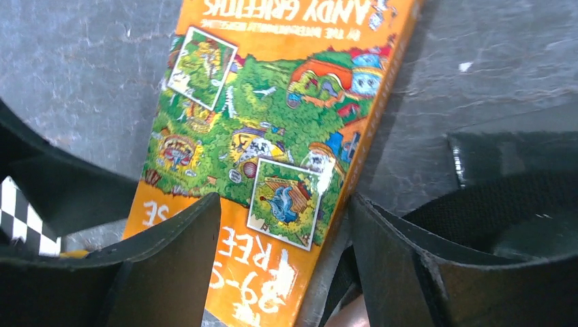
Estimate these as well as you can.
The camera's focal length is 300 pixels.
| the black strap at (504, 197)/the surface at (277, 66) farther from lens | the surface at (277, 66) |
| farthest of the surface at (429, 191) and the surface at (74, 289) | the surface at (429, 191) |
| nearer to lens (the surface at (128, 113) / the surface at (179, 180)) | the surface at (179, 180) |
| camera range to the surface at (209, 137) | 16.4 cm |
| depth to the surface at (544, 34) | 11.7 cm |
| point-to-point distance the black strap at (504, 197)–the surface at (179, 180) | 15.9 cm |
